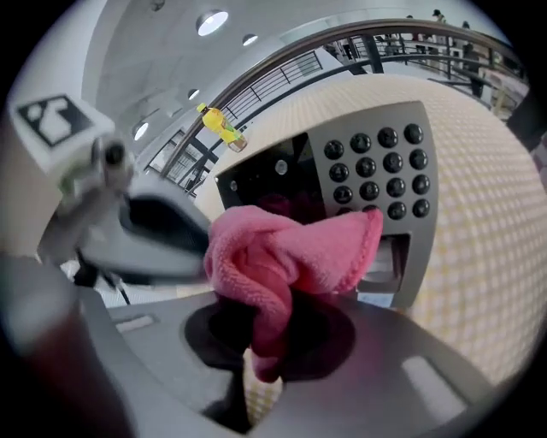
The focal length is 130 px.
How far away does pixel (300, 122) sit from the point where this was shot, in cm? Its depth is about 30.6 cm.
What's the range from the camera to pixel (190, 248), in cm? Roughly 10.0 cm.
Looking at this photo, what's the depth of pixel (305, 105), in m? Looks like 0.347 m.
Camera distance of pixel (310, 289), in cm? Approximately 6.4 cm.
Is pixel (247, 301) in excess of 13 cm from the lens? No.
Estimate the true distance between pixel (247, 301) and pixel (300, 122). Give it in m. Just about 0.404 m.
